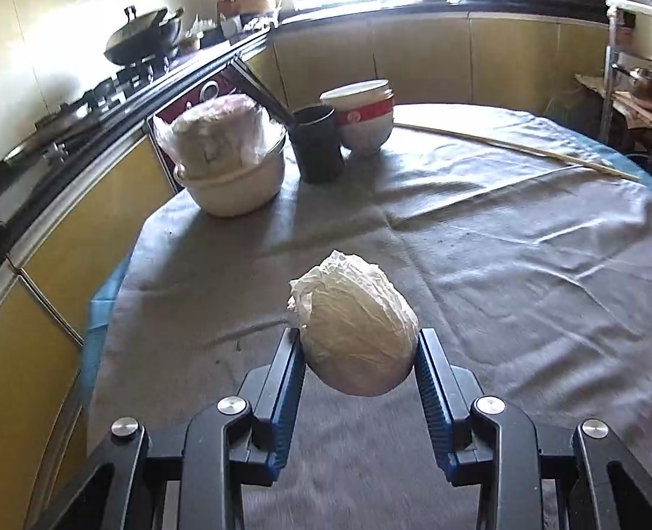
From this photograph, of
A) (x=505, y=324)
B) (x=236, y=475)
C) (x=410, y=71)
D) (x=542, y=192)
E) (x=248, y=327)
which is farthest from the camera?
(x=410, y=71)

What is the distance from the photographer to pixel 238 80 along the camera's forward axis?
1.445ft

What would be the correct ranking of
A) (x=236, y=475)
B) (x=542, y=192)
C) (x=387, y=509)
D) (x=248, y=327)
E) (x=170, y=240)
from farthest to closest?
1. (x=170, y=240)
2. (x=542, y=192)
3. (x=248, y=327)
4. (x=387, y=509)
5. (x=236, y=475)

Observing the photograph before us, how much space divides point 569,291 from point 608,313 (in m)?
0.050

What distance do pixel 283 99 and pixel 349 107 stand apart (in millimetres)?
1136

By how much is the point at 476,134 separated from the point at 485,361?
0.440 metres

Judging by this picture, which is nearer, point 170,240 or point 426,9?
point 170,240

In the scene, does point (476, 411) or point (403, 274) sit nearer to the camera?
point (476, 411)

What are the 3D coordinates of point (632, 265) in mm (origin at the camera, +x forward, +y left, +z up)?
(296, -344, -6)

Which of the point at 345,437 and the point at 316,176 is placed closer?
the point at 345,437

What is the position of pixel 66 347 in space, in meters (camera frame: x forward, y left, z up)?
(0.460, 0.423, -0.137)

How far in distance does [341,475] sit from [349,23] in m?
1.548

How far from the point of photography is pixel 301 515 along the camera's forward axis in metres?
0.221

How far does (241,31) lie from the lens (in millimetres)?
1405

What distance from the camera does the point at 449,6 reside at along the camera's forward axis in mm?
1136

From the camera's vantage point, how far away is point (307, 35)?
51.79 inches

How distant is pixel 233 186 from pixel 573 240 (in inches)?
17.36

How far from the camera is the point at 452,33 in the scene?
1196 millimetres

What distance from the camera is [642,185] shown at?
358mm

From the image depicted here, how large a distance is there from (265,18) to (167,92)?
109.2cm

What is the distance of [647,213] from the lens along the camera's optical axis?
334 millimetres

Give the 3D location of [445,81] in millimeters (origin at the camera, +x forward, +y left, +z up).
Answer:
(1339, -506, 789)

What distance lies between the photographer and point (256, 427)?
0.077 metres
